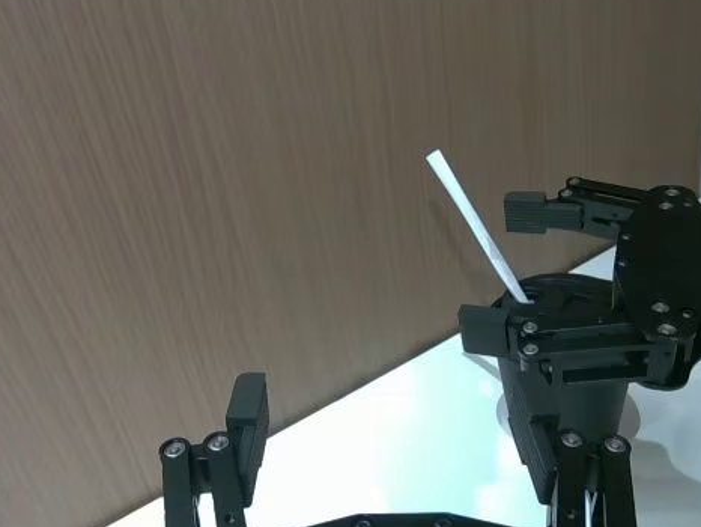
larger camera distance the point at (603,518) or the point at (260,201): point at (260,201)
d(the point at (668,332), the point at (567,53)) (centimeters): 39.8
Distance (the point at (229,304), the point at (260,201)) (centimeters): 7.3
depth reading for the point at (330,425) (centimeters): 44.7
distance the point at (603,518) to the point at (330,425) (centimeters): 32.7
